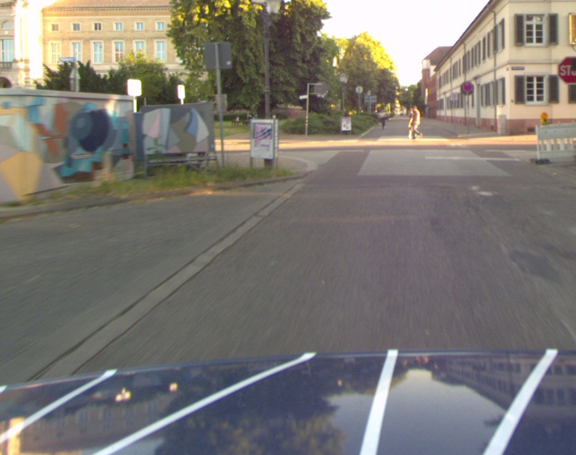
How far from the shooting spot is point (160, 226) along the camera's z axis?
7.44 m

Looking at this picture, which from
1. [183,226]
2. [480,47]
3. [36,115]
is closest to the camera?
[183,226]

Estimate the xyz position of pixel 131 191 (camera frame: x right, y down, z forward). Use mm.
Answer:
(-2801, -761, 9805)

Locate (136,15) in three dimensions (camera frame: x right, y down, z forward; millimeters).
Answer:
(-23184, -32968, 74635)

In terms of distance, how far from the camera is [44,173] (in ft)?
27.5

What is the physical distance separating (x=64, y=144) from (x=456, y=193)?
7.02 metres

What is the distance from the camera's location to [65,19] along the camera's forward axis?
253ft

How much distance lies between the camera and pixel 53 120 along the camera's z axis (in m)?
8.39

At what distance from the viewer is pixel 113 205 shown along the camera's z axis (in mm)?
8612

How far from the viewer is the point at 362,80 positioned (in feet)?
240

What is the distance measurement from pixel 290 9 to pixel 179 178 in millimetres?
34455

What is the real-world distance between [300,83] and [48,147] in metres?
30.5

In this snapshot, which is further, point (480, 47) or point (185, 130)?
point (480, 47)

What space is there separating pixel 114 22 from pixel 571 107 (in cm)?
7237

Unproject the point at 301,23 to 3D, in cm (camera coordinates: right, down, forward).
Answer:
(93, -1490, 3335)

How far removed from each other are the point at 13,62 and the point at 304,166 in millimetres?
77515

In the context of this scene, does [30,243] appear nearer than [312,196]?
Yes

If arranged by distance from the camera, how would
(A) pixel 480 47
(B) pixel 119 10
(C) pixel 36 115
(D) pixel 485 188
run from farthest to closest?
(B) pixel 119 10
(A) pixel 480 47
(D) pixel 485 188
(C) pixel 36 115

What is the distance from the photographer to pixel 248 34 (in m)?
32.4

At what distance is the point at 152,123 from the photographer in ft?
33.8

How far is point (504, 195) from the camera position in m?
8.56

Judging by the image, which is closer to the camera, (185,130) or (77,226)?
(77,226)

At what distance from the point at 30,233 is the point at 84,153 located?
7.95 feet
